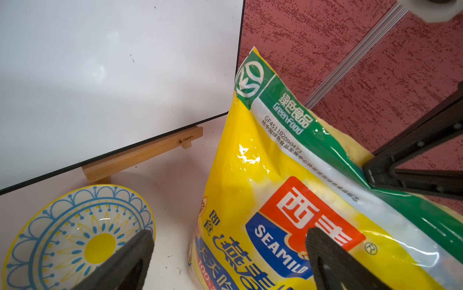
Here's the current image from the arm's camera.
How distant is the breakfast bowl at (x=63, y=226) from the gripper fingertips? Give it in mm. No need to be exact. Return JSON.
Answer:
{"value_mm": 221}
What is the distance between the camera and the wooden stand at (x=140, y=155)? Give it in mm. No need to be exact. Return JSON.
Answer:
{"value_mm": 248}
need to line the fingers up with the wooden stand at (x=140, y=155), which way, left or right? Return JSON.
Answer:
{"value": "left"}
